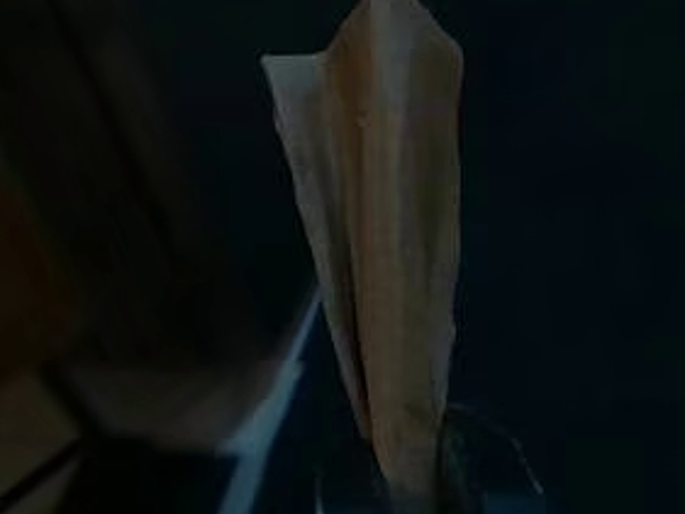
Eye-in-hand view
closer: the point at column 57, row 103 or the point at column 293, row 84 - the point at column 293, row 84
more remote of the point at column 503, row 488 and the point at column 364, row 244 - the point at column 364, row 244
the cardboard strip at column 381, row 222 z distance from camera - 112 mm
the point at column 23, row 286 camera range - 610 mm
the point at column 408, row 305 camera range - 108 mm
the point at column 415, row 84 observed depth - 117 mm
